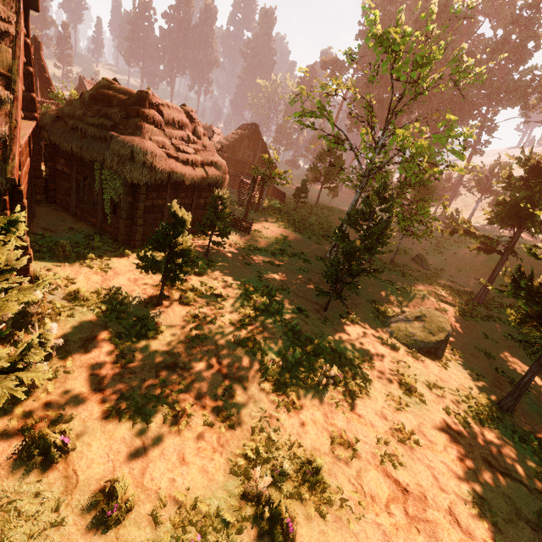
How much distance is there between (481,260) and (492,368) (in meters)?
18.6

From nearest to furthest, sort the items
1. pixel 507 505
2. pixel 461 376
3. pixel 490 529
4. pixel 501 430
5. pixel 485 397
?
pixel 490 529, pixel 507 505, pixel 501 430, pixel 485 397, pixel 461 376

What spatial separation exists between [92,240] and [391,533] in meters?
13.9

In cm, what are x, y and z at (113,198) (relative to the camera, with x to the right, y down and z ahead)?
(-718, -331, 1238)

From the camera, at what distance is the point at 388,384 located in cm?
936

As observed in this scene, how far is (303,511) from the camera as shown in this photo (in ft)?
17.1

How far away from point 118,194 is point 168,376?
9.04 metres

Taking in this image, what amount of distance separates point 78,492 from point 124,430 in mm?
1169

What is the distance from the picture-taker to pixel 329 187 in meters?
35.2

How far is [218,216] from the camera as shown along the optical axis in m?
13.5

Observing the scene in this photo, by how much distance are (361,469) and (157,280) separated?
30.0ft

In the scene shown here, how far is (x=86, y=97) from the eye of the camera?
41.2 feet

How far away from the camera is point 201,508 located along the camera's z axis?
4797mm

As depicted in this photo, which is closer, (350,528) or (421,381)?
(350,528)

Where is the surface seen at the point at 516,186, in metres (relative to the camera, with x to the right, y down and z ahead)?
(15.70, -5.40, 17.36)

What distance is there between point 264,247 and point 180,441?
1429 cm

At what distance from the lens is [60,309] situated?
312 inches

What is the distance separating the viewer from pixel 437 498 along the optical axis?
6180mm

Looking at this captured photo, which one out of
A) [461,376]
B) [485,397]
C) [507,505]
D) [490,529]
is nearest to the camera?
[490,529]

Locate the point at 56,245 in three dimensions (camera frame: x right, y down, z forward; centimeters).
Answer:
(-831, -100, 1049)

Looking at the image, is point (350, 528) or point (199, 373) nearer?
point (350, 528)

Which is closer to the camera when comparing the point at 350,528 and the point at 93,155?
the point at 350,528

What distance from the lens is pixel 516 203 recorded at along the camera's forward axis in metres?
16.1
